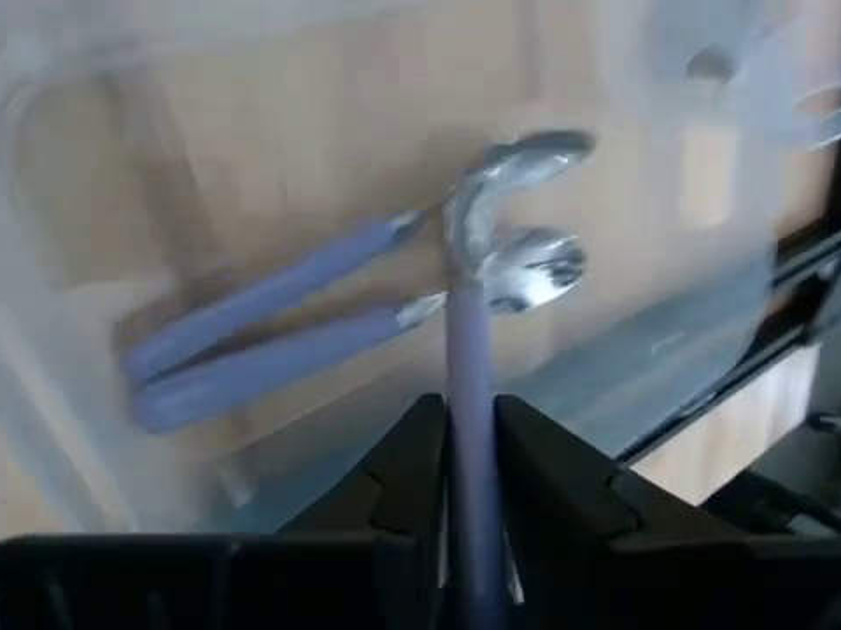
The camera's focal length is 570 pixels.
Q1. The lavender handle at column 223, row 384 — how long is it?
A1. ~3.4 in.

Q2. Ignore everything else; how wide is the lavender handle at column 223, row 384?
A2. ~0.6 in.

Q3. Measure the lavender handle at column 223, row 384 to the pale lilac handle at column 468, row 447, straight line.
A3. ~3.9 in.

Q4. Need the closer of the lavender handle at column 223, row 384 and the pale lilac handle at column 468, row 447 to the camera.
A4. The pale lilac handle.

